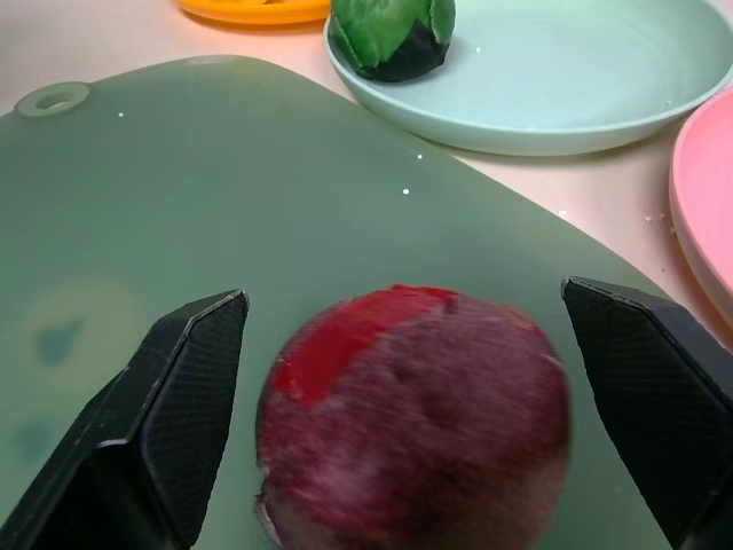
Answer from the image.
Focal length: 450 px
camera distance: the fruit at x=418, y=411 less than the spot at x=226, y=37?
Yes
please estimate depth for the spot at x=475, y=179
186 mm
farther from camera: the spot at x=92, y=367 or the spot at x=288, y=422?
The spot at x=92, y=367
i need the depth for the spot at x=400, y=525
67 mm
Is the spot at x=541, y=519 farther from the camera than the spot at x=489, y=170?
No
